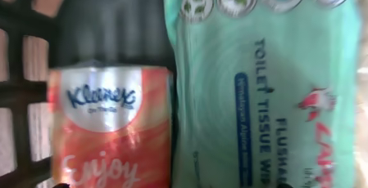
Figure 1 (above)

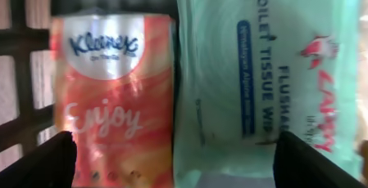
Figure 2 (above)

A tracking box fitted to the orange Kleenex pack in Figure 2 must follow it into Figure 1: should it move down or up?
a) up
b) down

b) down

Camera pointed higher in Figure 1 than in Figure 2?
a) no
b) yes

b) yes

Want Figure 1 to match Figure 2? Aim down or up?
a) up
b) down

b) down

